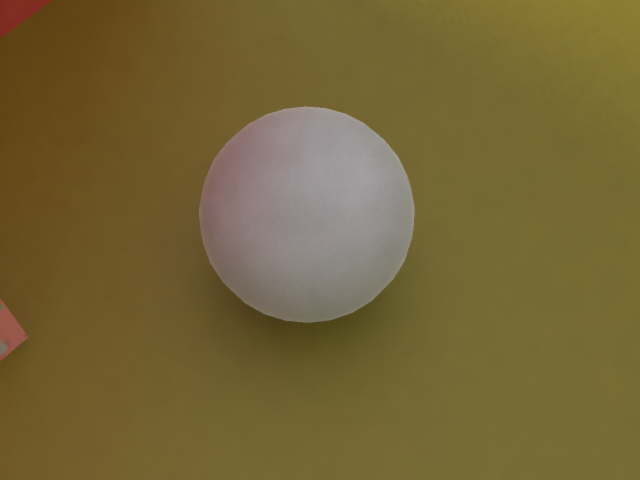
Prompt: Would you say the ball @ x=306, y=214 is behind the spot at x=190, y=118, depth-wise, from the camera's view? (yes/no)
Response: No

Prompt: Compare the spot at x=172, y=106 with the spot at x=464, y=377: which one is closer to the camera?
Response: Weighing the spot at x=172, y=106 against the spot at x=464, y=377 for camera distance, the nearer is the spot at x=464, y=377.

Prompt: Identify the one closer to the camera: the spot at x=305, y=287 or the spot at x=16, y=6.
Response: Between the spot at x=305, y=287 and the spot at x=16, y=6, the lens is nearest to the spot at x=305, y=287.

Prompt: What's the depth of the spot at x=7, y=347 in this frame (inches)? A rough figure will do.
Response: The distance from the camera to the spot at x=7, y=347 comes out to 12 inches.

Prompt: i need the depth for the spot at x=379, y=262
In inches, please. A rough figure will do.
Response: The depth at the spot at x=379, y=262 is 11 inches.

Prompt: Estimate the real-world distance between the ball @ x=306, y=214 and the spot at x=190, y=118. In inches, please. A rough figure will do.
Response: Going straight from the ball @ x=306, y=214 to the spot at x=190, y=118 covers 4 inches.

